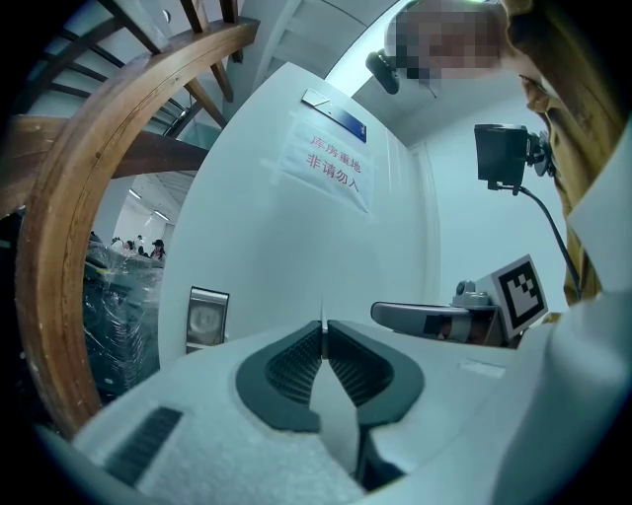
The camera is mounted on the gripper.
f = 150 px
Taking depth into account, the spot at x=365, y=279 and the spot at x=237, y=290 are 0.330 m apart.
For the spot at x=230, y=275 versus the spot at x=389, y=190, the deeper object is the spot at x=389, y=190.
Measured point to point, the spot at x=381, y=118 and the spot at x=389, y=190 are 1.004 m apart.
Between the spot at x=381, y=118 and the spot at x=365, y=279, the lens is nearest to the spot at x=365, y=279.
The scene depth at the spot at x=237, y=290 is 0.255 m.
Of the spot at x=276, y=216 and the spot at x=390, y=262, the more remote from the camera is the spot at x=390, y=262.
